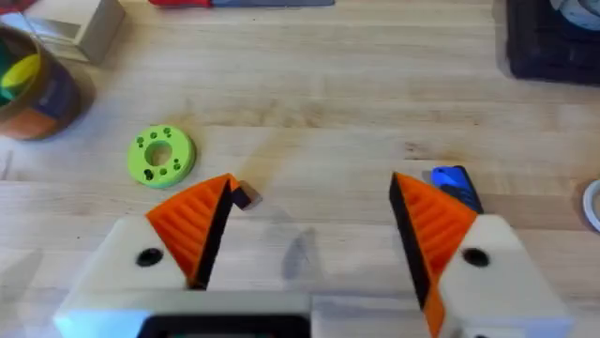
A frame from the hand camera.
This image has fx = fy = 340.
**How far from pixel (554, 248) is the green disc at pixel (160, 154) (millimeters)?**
around 538 millimeters

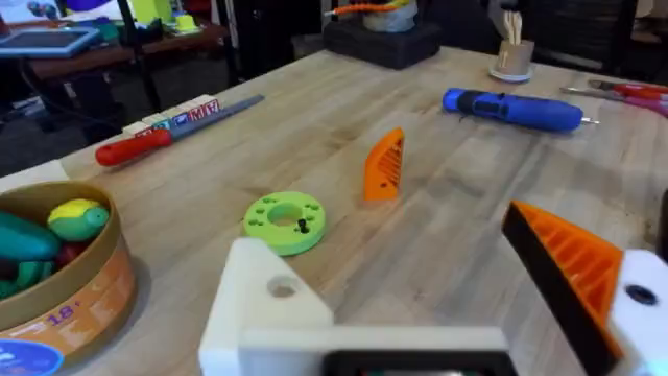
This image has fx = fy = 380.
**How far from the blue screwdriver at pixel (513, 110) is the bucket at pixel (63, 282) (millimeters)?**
around 601 millimeters

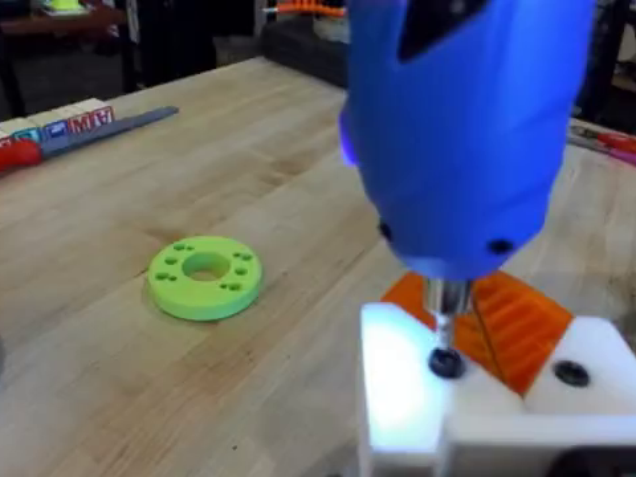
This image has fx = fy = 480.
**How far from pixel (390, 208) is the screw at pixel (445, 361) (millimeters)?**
around 48 millimeters

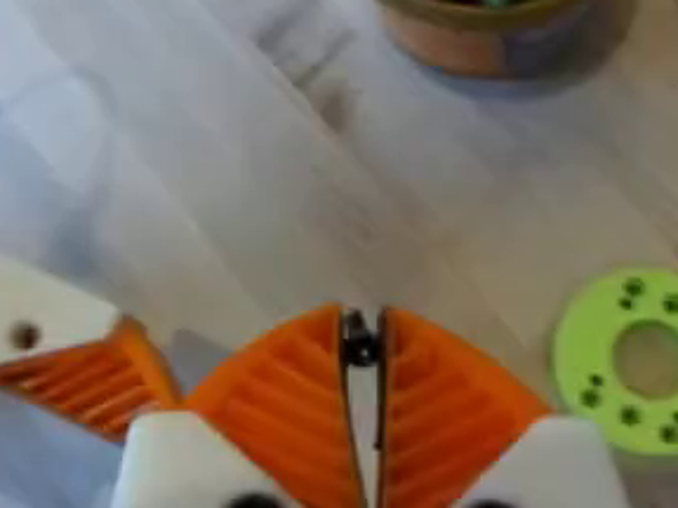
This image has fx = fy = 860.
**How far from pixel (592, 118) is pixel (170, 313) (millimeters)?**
around 245 millimeters

